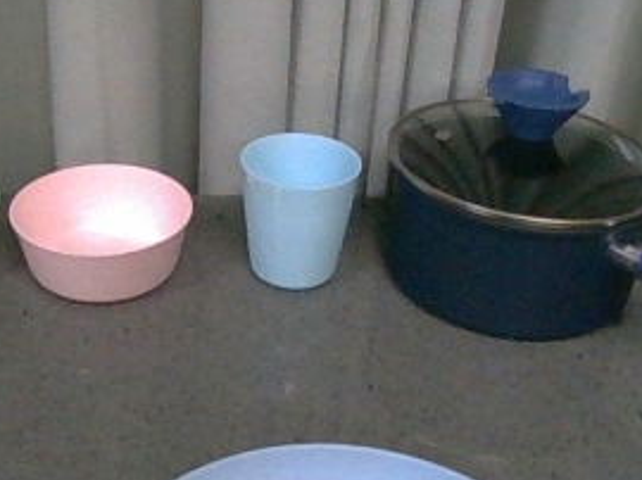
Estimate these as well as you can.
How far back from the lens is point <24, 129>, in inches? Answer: Roughly 27.0in.
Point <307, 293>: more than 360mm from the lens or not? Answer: Yes
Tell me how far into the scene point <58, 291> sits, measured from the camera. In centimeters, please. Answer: 57.8cm.
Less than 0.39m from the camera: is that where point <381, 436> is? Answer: No
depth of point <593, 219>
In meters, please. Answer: Roughly 0.549m from the viewpoint.
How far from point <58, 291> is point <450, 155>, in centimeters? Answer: I get 25.8cm.
